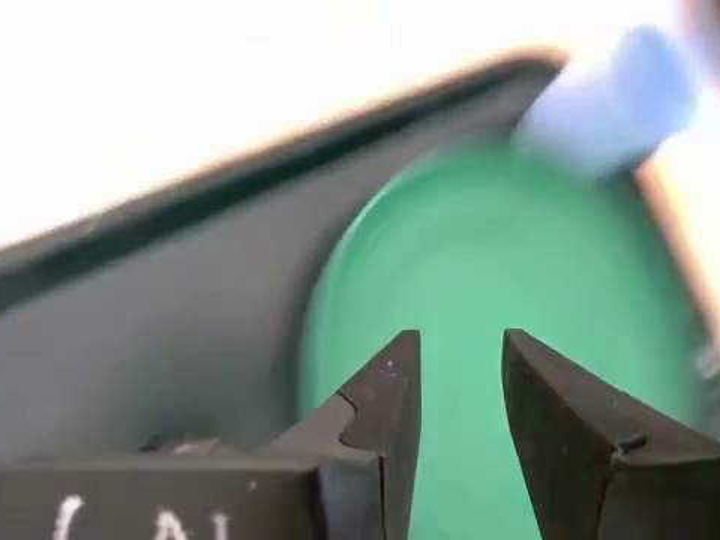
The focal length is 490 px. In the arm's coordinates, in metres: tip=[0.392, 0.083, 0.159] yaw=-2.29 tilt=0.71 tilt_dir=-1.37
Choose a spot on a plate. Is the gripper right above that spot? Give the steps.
Plate: pixel (533, 285)
Going straight down, the gripper lands at: (295, 365)
Offset right in the image ≈ 0.150 m
Offset up in the image ≈ 0.052 m
Image right, in the arm's axes = (cos(yaw), sin(yaw)) = (cos(-2.29), sin(-2.29)) = (-0.659, -0.752)
Image up, in the arm's axes = (-sin(yaw), cos(yaw)) = (0.752, -0.659)
Move = offset right × image right + offset up × image up = 0.150 × (-0.659, -0.752) + 0.052 × (0.752, -0.659) = (-0.060, -0.147) m
Goal = tip + move = (0.392, 0.083) + (-0.060, -0.147) = (0.332, -0.064) m
Length of the move = √((-0.060)² + (-0.147)²) = 0.159 m
Lined up (within 0.02 m)? 0.159 ≥ 0.02, so no
